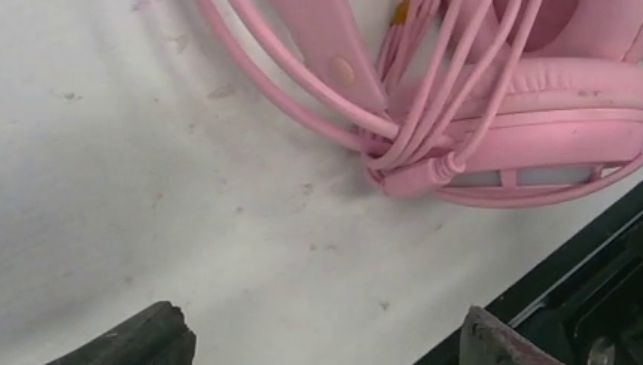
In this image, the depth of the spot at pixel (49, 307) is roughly 21.7cm.
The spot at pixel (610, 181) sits 24.9cm from the camera.
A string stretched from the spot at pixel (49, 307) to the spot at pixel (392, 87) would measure 16.6cm.
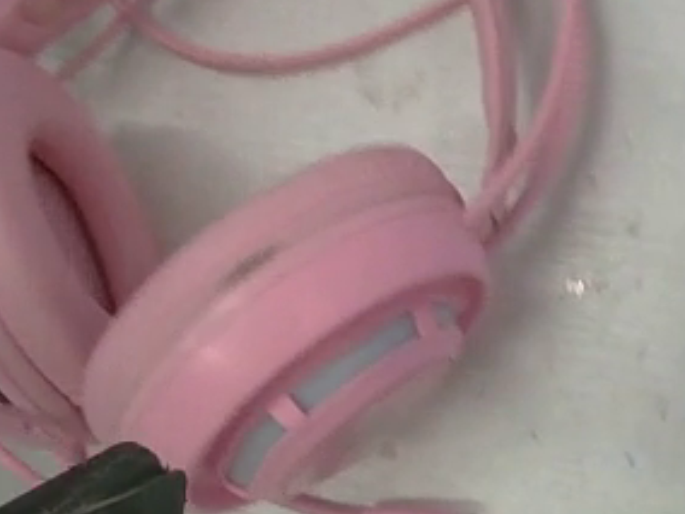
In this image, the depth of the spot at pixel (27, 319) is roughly 24.8cm.
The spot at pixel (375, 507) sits 30.5cm from the camera.
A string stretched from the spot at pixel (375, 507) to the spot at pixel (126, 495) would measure 18.6cm.
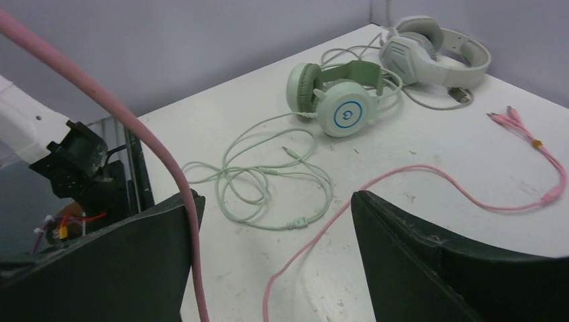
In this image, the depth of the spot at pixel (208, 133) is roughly 60.9cm.
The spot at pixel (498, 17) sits 55.3cm from the camera.
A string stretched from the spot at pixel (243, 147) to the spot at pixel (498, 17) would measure 54.9cm.
